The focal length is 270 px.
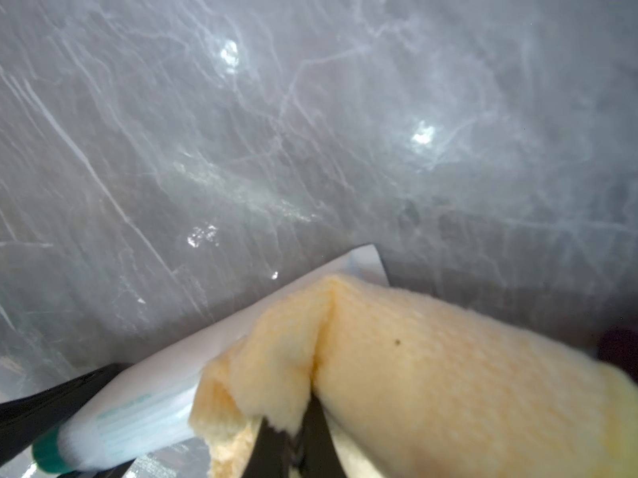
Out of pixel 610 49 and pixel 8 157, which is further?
pixel 8 157

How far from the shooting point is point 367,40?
0.07 metres

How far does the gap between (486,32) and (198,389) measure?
0.12 metres

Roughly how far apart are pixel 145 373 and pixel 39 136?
94 mm

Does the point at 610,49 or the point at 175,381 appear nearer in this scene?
the point at 610,49

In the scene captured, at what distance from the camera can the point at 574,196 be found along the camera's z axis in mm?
76

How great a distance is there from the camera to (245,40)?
0.07 m

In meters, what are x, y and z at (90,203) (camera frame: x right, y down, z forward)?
(-0.088, -0.013, 0.095)

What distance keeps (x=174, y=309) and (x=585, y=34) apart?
0.14 meters

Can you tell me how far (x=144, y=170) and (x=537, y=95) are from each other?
0.12 meters

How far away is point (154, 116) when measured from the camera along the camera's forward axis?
0.270 ft

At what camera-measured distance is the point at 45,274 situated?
0.11 meters

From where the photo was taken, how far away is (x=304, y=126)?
3.08 inches

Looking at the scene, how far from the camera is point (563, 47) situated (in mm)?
67

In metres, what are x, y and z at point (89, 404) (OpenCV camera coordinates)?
(-0.099, 0.066, 0.108)

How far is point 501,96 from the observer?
0.07 metres

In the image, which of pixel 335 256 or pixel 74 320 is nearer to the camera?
pixel 335 256

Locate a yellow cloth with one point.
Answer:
(438,371)
